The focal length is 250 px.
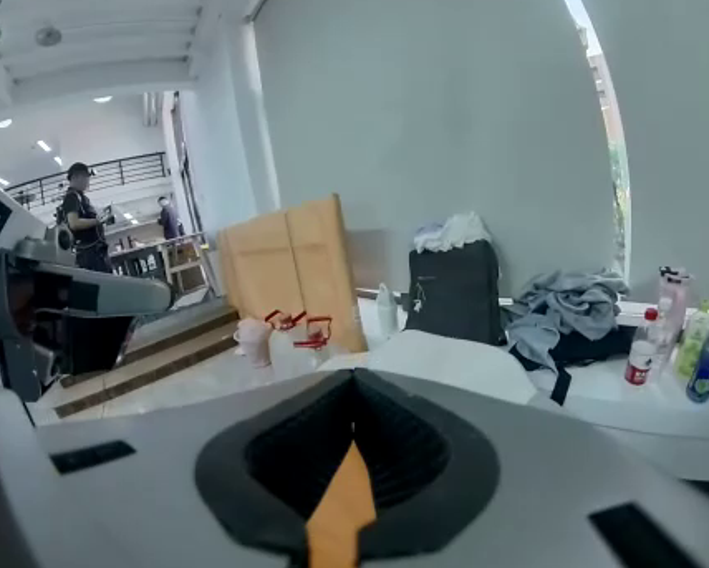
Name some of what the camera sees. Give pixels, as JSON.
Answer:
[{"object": "cushion", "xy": [342, 509]}]

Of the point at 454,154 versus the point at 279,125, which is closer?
the point at 454,154

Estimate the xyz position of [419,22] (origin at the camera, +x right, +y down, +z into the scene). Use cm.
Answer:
(24.4, -93.2, 60.2)

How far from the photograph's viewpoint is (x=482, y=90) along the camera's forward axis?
603 mm

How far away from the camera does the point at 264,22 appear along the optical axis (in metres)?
1.124

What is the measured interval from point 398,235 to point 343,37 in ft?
3.197

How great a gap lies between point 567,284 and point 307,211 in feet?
3.273

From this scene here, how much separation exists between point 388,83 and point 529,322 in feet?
3.310

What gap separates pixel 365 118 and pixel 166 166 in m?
7.868

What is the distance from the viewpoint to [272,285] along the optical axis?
1.574 m

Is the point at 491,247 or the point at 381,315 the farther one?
the point at 381,315

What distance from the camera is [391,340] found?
759 mm

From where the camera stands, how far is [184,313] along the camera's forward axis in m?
2.300

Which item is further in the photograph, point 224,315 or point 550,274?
point 224,315

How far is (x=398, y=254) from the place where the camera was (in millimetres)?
1088

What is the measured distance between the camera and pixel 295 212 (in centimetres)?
113.4

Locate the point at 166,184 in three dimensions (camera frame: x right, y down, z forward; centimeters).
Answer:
(-551.7, -275.3, 590.3)

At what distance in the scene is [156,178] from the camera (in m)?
5.684
